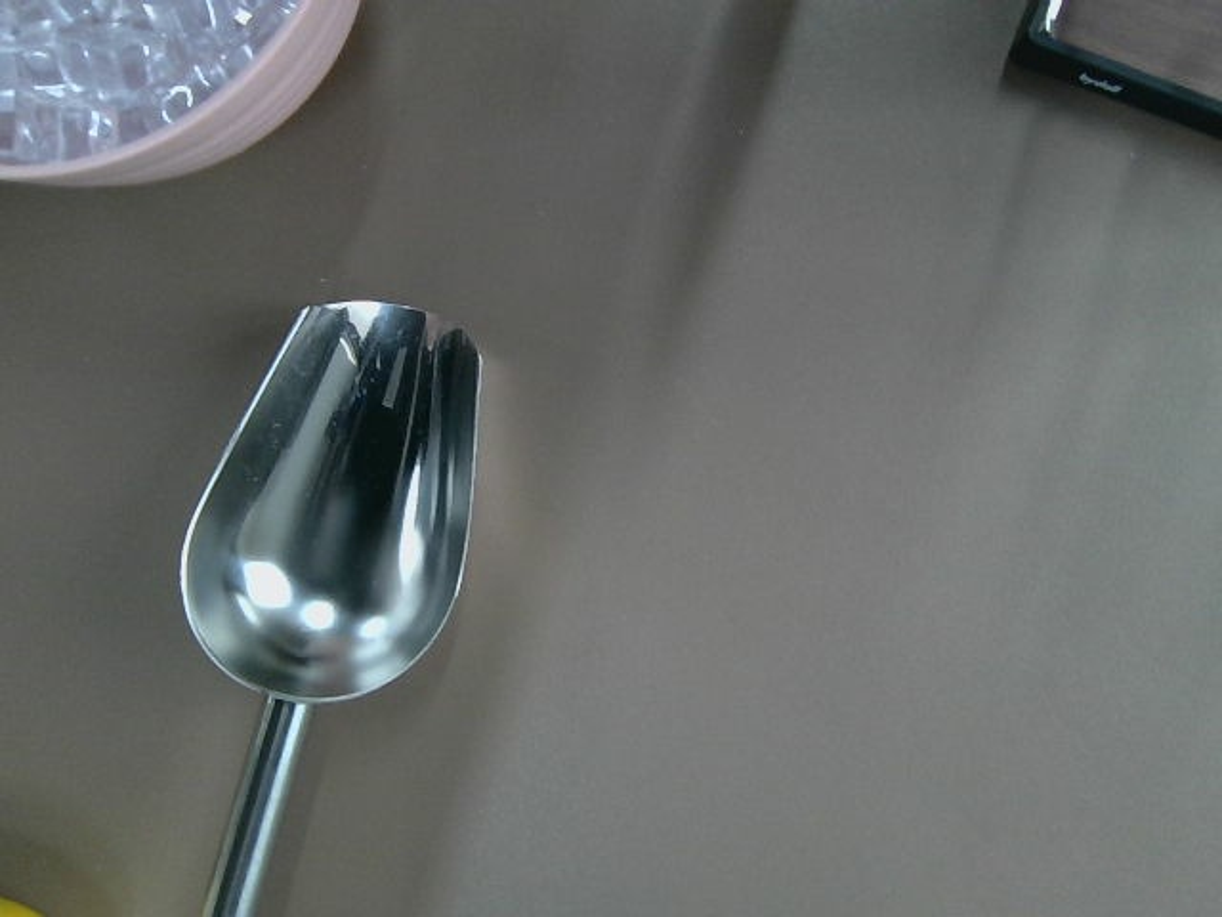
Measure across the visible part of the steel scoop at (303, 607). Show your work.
Real span ≈ 8.9 cm
Edges: (184, 545), (412, 664)
Apparent span = √((412 − 184)² + (664 − 545)²) = 257 px
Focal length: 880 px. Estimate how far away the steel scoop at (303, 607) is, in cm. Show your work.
Distance from the camera = focal length × real span / apparent span = 880 × 8.9 / 257 = 30.5 cm
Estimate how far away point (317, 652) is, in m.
0.317
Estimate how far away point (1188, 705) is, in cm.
33.4
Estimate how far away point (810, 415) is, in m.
0.337
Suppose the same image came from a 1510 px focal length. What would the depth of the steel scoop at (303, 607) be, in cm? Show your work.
Distance from the camera = focal length × real span / apparent span = 1510 × 8.9 / 257 = 52.3 cm
